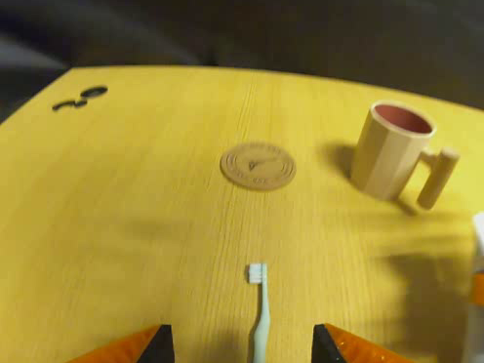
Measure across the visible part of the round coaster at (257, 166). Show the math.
Physical size ≈ 9.3 cm
Opposite edges: (220, 166), (296, 166)
Apparent size = 296 - 220 = 76 px
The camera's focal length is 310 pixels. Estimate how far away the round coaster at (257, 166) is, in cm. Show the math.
Distance = focal length * physical size / apparent size = 310 * 9.3 / 76 = 37.9 cm
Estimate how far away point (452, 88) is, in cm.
52.1
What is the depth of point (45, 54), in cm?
50.7
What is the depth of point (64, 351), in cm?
19.1
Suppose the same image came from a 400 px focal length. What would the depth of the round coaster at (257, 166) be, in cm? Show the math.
Distance = focal length * physical size / apparent size = 400 * 9.3 / 76 = 48.9 cm
